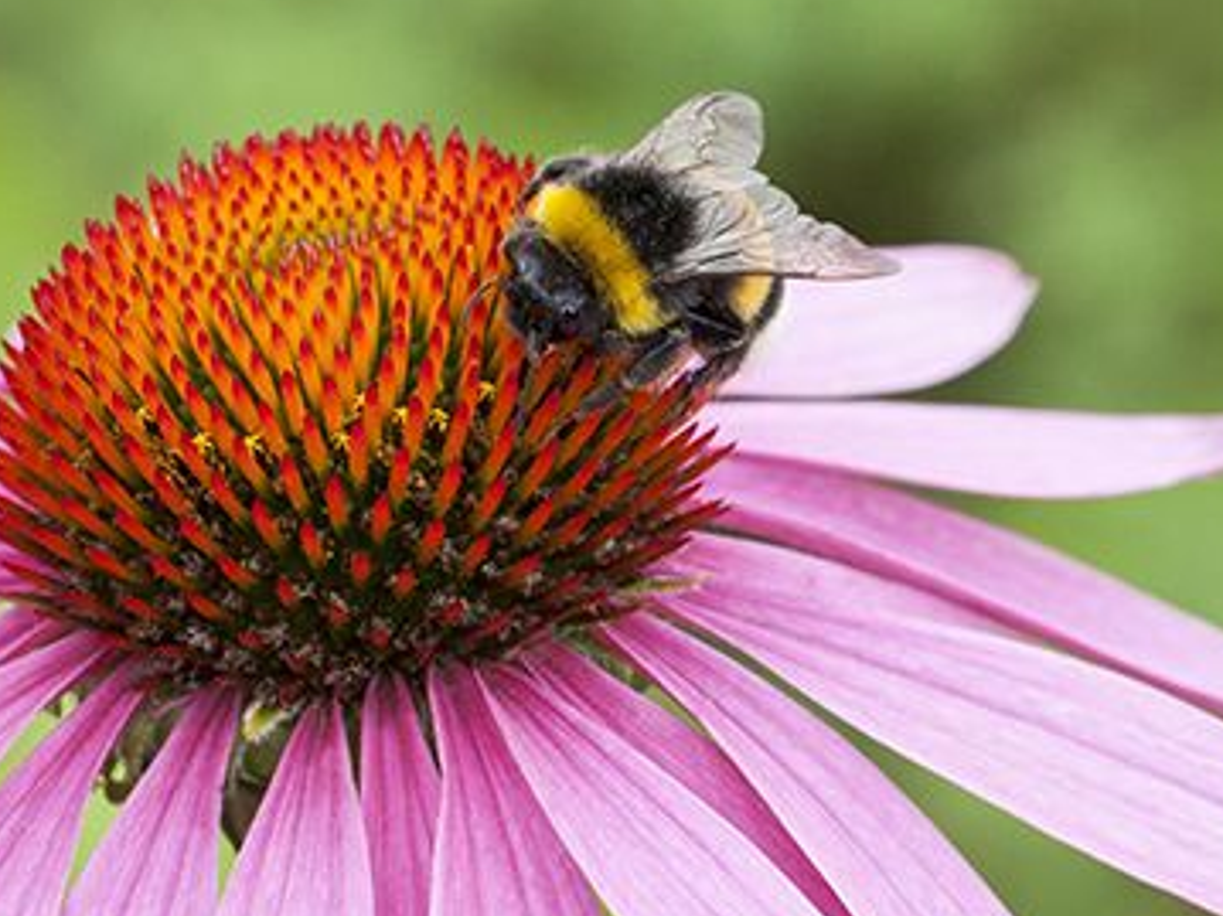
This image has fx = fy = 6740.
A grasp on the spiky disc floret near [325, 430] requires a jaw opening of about 3.3 centimeters.
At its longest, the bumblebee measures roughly 1.9 centimeters.
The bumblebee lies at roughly 32.3 centimeters from the camera.
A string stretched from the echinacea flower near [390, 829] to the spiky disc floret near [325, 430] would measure 2.7 centimeters.
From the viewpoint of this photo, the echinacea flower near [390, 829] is 30.3 centimeters away.
